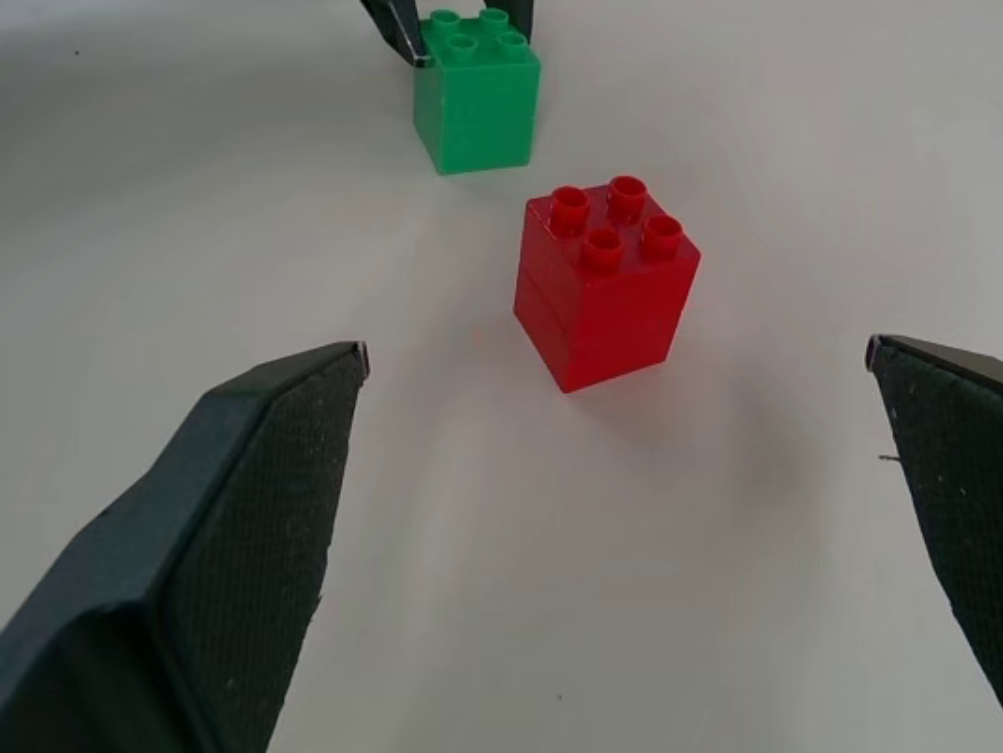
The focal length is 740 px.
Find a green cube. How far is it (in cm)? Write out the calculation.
Pixel: (476, 92)
Edges: (477, 19), (477, 169)
Apparent size = 169 - 19 = 150 px
Real size ≈ 4.6 cm
Depth = focal length · real size / apparent size = 740 · 4.6 / 150 = 22.7 cm
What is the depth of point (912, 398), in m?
0.093
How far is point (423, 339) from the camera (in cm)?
18.4
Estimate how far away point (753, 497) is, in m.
0.164
